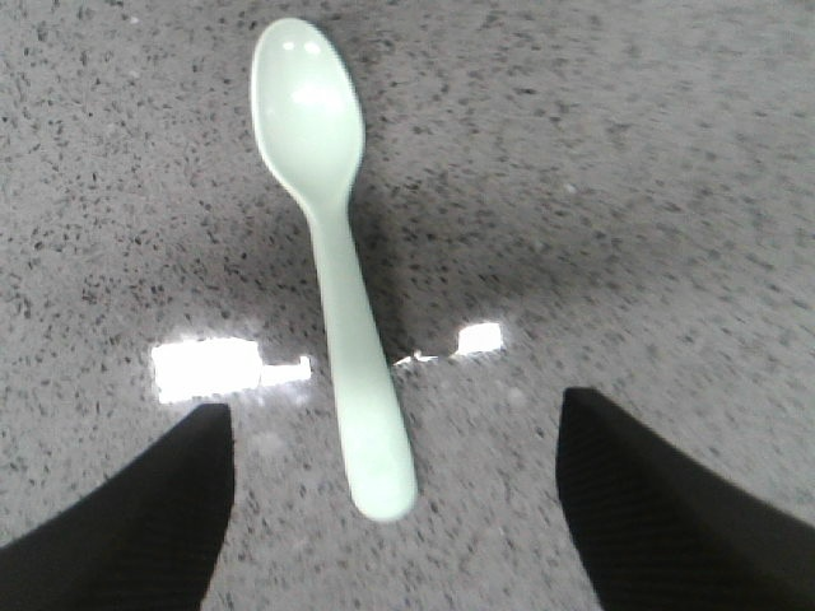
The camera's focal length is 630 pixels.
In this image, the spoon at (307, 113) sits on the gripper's left.
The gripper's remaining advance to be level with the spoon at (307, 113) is 0.09 m.
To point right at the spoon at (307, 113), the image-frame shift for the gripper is up.
